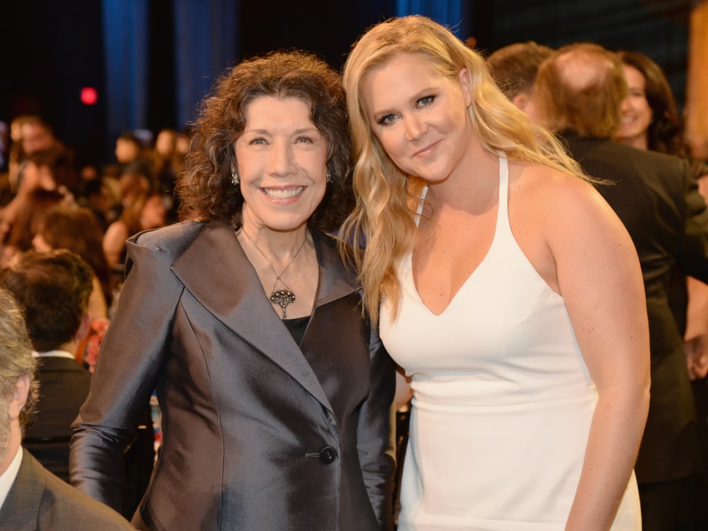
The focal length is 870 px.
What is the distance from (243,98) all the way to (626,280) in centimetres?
98

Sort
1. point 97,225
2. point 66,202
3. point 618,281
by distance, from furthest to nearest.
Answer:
1. point 66,202
2. point 97,225
3. point 618,281

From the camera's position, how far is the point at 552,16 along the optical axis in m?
12.6

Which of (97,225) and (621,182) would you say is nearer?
(621,182)

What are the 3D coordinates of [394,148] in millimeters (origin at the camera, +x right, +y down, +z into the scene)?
(93, -267, 1996)

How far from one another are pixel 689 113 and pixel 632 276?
33.1 ft

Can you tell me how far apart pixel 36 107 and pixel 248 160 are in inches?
507

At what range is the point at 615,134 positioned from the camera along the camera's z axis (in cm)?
285

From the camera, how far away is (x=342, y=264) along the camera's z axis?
2209mm

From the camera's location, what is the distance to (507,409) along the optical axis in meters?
1.85

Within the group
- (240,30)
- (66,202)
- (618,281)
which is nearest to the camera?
(618,281)

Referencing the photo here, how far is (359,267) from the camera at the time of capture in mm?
2203

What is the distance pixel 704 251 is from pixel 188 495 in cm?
180

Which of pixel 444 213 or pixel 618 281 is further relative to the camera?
pixel 444 213

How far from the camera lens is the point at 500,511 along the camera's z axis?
1.86m

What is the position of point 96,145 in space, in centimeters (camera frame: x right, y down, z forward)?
(-400, -186, 1352)

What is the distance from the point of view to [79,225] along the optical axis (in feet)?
13.5

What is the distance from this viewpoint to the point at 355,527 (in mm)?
1967

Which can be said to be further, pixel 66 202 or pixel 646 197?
pixel 66 202

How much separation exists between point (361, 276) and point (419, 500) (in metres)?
0.55

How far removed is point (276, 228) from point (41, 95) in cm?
1319

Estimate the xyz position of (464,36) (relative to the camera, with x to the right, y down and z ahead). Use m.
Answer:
(1.63, -3.37, 12.80)

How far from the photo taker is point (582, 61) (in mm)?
2867
